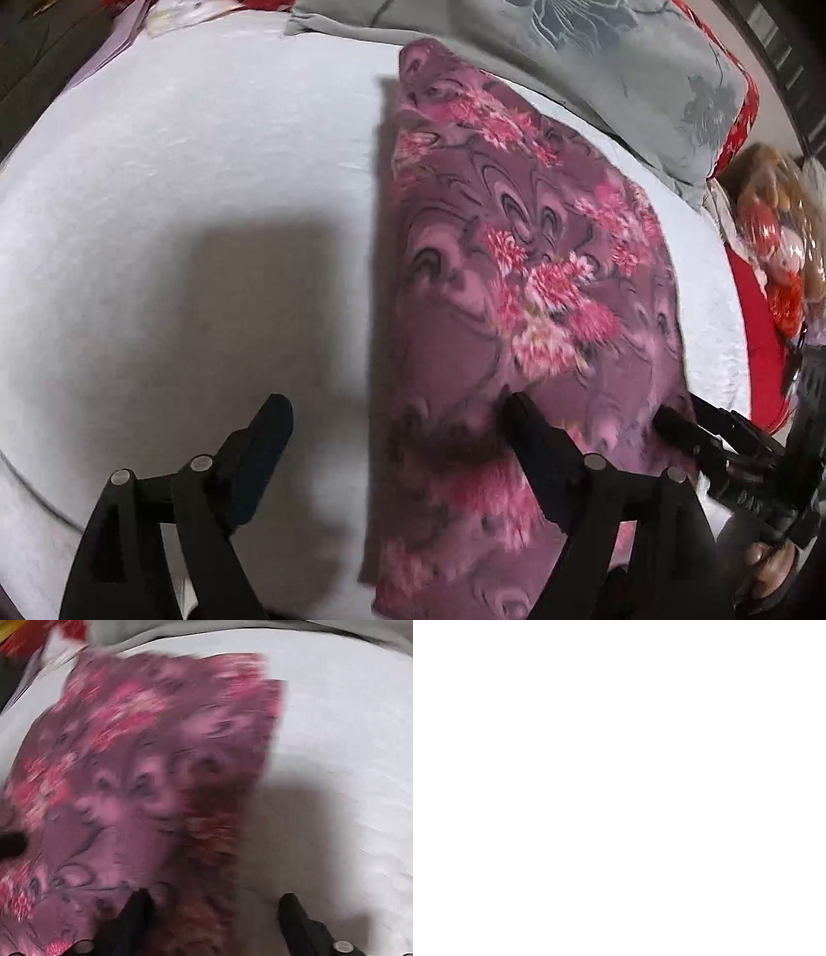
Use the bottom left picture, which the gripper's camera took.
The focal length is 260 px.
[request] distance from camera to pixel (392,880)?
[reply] 8.5 cm.
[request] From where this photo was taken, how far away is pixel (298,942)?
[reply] Pixel (298,942) sits about 7.2 cm away.
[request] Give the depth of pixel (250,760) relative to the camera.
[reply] 13.5 cm, roughly.
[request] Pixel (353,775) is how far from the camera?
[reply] 12.0 cm.
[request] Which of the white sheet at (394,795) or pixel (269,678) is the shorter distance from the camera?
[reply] The white sheet at (394,795) is nearer.
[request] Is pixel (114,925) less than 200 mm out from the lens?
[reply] yes
